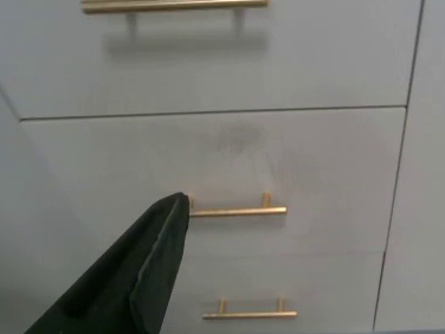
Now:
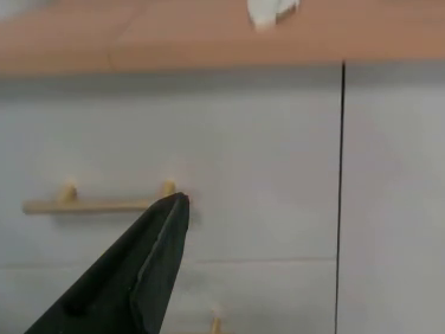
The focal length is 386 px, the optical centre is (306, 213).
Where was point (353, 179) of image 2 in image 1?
out of view
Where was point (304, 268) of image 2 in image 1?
[369, 127]
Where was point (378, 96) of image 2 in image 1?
out of view
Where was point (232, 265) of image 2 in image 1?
[293, 121]
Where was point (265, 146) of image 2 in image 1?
out of view
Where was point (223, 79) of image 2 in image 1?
out of view
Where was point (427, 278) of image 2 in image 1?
out of view
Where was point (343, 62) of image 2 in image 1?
out of view
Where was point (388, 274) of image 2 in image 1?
out of view
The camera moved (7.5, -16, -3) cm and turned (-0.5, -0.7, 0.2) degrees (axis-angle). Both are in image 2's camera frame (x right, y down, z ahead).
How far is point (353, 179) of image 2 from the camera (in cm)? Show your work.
In image 1: out of view, so can't triangulate
Depth ≈ 35.2 cm
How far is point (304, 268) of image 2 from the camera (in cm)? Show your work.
In image 1: (369, 127)
Lens distortion: small
Corrected for the turn = (369, 127) rotated by (0.5, 0.7, -0.2) degrees = (374, 123)
Disparity in y = 123 − 268 = -145 px
Pixels from centre = 123 − 213 = -90 px
Depth = (focal length × move down − pixels from centre × move ahead) / disparity = (386 × (-16) − (-90) × (-3)) / (-145) = (-6176 − 270) / (-145) = -6446 / (-145) = 44.5 cm
